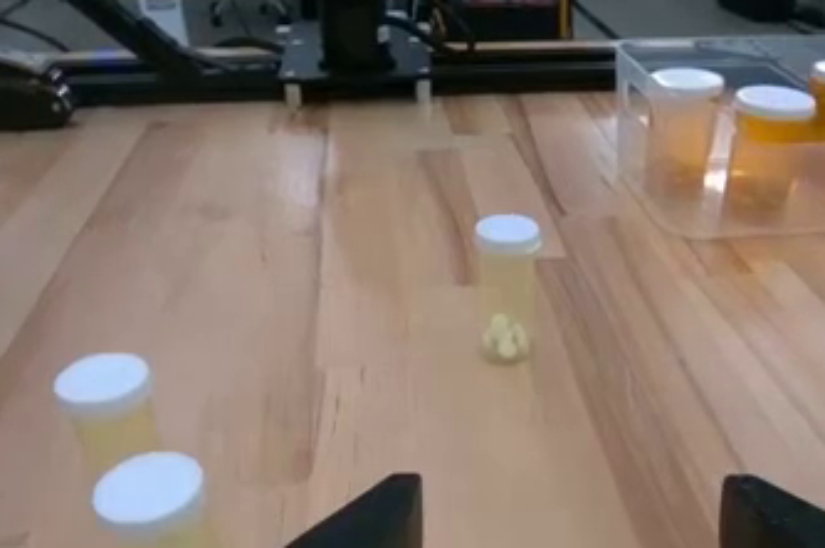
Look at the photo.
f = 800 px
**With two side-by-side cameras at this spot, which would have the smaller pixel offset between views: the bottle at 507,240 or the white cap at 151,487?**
The bottle

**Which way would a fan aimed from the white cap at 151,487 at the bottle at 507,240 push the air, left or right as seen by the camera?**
Right

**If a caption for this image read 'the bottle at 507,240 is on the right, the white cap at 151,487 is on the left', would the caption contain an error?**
No

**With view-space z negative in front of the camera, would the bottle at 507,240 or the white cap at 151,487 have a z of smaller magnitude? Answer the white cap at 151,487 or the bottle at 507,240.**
The white cap

